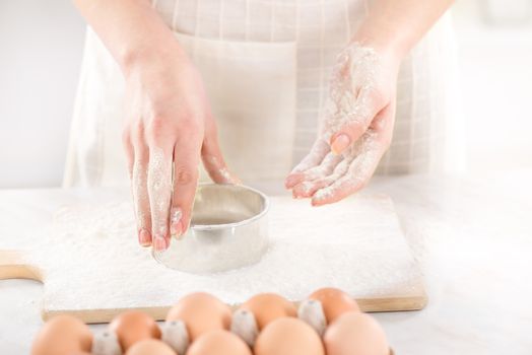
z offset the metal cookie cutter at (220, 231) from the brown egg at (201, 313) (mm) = 144
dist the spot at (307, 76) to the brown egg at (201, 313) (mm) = 442
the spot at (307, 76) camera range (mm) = 1218
